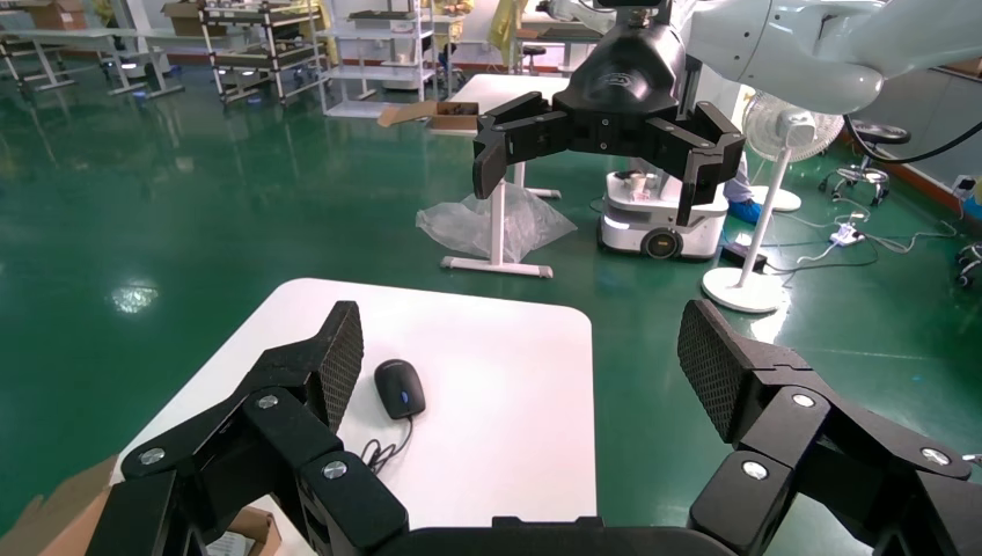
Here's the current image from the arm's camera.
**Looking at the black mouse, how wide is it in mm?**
55

